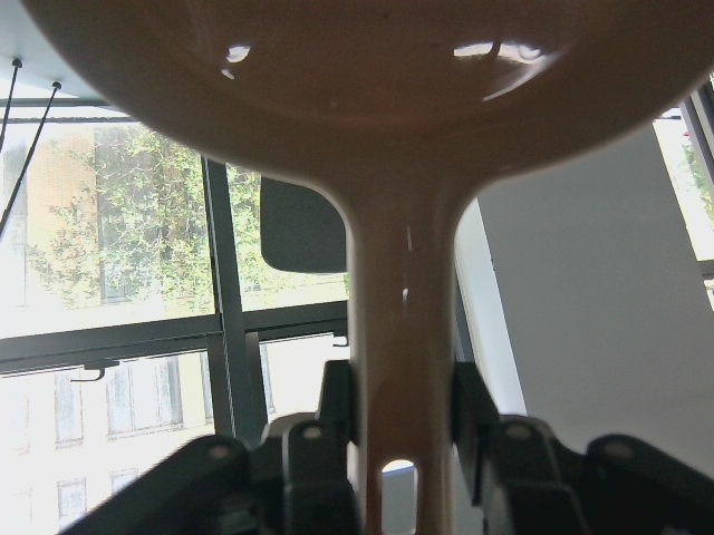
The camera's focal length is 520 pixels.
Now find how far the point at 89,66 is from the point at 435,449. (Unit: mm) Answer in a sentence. That's roughly 126 millimetres.
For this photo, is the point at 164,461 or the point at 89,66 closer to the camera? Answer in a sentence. The point at 164,461 is nearer.
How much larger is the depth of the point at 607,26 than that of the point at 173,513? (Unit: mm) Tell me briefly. About 53 millimetres further away.
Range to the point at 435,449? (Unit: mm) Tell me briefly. Somewhere near 127 millimetres.
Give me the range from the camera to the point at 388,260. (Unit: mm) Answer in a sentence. The depth is 128 millimetres.
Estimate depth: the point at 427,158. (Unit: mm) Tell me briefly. Around 130 millimetres.
